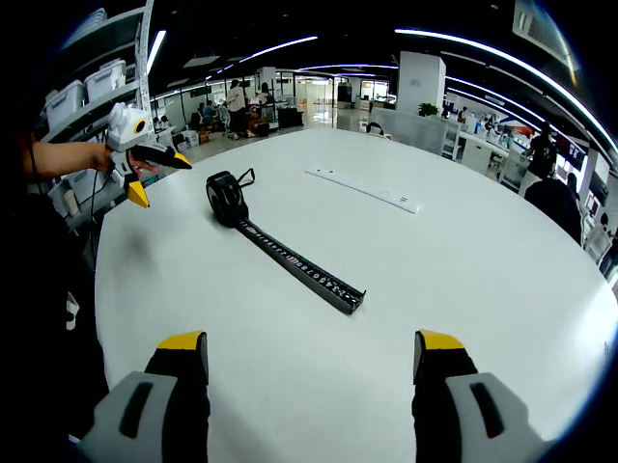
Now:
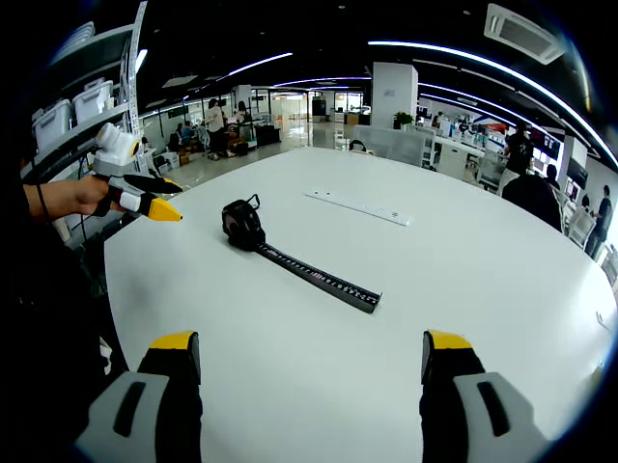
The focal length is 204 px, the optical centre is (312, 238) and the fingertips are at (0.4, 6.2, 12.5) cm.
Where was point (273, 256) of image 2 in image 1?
[252, 233]
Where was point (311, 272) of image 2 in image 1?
[287, 255]
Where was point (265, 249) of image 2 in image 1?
[245, 226]
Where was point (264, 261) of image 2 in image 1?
[242, 240]
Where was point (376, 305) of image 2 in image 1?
[357, 306]
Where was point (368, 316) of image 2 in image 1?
[346, 317]
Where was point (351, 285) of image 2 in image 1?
[329, 275]
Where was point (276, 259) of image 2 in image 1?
[254, 238]
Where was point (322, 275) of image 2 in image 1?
[298, 260]
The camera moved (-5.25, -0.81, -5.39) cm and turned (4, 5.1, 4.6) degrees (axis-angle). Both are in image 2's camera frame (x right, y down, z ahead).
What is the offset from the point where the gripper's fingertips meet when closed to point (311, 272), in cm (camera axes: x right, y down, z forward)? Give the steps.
Match in image 1: (287, 255)
Lens distortion: small
Corrected for the turn = (287, 255) rotated by (-4, -5.1, -4.6) degrees = (270, 273)
Parallax in x = 270 − 311 = -41 px
Pixels from centre = 270 − 312 = -42 px
Depth = (focal length × move right − pixels from centre × move ahead) ÷ parallax = (204 × (-5.25) − (-42) × (-5.39)) ÷ (-41) = (-1071 − 226.38) ÷ (-41) = -1297.38 ÷ (-41) = 31.6 cm
Right of the camera = (x − centre x) × depth ÷ focal length = (311 − 312) × 31.6 ÷ 204 = -0.2 cm
Down from the camera = (y − centre y) × depth ÷ focal length = (272 − 238) × 31.6 ÷ 204 = 5.3 cm
Offset = (right, down, depth) − fingertips = (-0.2, 5.3, 31.6) − (0.4, 6.2, 12.5) = (-0.6, -0.9, 19.1) cm
Would the fingertips close on that exact spot? no
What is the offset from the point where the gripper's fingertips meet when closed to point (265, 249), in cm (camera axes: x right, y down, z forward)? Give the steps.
Match in image 1: (245, 226)
Lens distortion: small
Corrected for the turn = (245, 226) rotated by (-4, -5.1, -4.6) degrees = (224, 246)
Parallax in x = 224 − 265 = -41 px
Pixels from centre = 224 − 312 = -88 px
Depth = (focal length × move right − pixels from centre × move ahead) ÷ parallax = (204 × (-5.25) − (-88) × (-5.39)) ÷ (-41) = (-1071 − 474.32) ÷ (-41) = -1545.32 ÷ (-41) = 37.7 cm
Right of the camera ≈ -9.0 cm
Down from the camera ≈ 2.1 cm
Offset = (right, down, depth) − fingertips = (-9.0, 2.1, 37.7) − (0.4, 6.2, 12.5) = (-9.4, -4.1, 25.2) cm
Would the fingertips close on that exact spot? no
